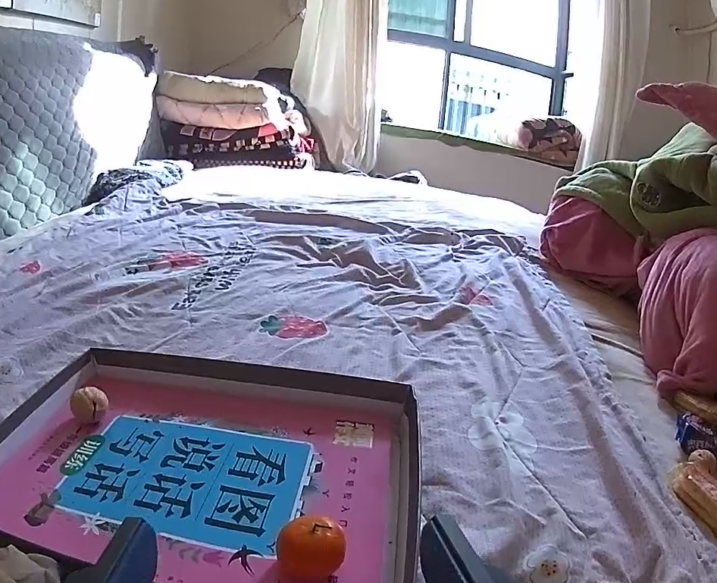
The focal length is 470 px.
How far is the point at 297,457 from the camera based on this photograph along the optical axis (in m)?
0.312

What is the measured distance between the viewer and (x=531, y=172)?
2.785m

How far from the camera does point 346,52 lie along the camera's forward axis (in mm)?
2394

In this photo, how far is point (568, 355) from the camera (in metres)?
0.494

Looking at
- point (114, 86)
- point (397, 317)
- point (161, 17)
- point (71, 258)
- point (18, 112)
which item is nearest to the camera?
point (397, 317)

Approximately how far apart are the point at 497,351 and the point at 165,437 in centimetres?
36.6

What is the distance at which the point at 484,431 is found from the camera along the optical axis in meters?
0.366

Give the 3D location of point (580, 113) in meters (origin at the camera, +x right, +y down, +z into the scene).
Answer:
(1.526, -1.294, 2.793)

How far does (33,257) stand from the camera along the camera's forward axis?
0.651 metres

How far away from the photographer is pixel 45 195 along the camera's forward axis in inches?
39.69

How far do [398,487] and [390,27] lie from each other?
11.605 feet

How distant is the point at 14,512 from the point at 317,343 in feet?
1.114

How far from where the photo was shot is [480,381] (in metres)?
0.447

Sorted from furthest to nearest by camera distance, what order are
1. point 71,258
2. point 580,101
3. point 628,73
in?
1. point 580,101
2. point 628,73
3. point 71,258

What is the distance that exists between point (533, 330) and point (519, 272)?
18.6cm

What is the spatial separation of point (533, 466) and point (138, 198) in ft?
3.281

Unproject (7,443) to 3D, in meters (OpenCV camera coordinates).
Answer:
(-0.262, 0.101, 0.263)

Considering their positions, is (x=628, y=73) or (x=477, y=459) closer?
(x=477, y=459)

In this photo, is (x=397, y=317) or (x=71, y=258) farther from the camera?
(x=71, y=258)

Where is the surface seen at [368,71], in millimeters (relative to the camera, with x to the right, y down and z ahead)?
(96, -1265, 2455)

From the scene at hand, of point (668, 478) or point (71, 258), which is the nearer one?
point (668, 478)

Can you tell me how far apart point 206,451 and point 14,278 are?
510mm

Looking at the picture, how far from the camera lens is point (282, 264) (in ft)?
2.285
